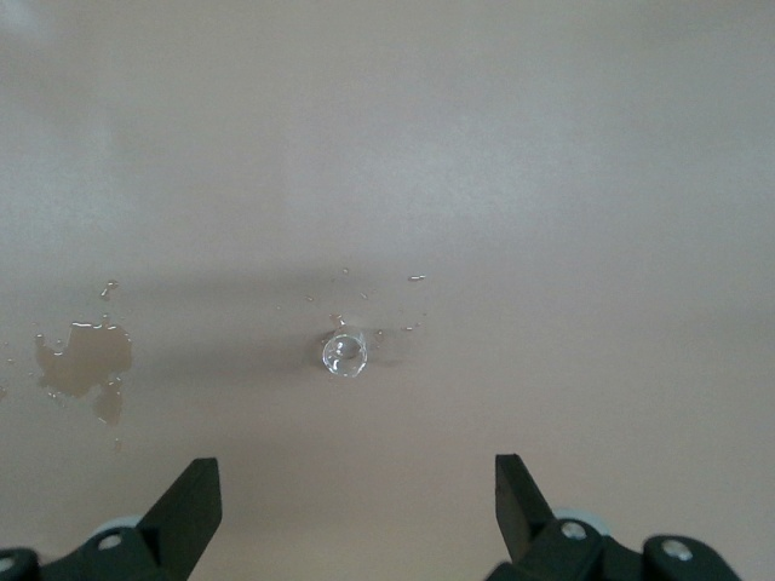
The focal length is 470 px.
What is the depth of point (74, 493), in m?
0.619
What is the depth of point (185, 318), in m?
0.592
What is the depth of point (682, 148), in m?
0.583
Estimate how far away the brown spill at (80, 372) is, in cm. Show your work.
Actual span ≈ 9.9 cm
Endpoints: (42, 372), (120, 372)
Span in the image = 120 - 42 = 78 px
Depth = focal length × actual span / span in the image = 470 × 9.9 / 78 = 59.7 cm
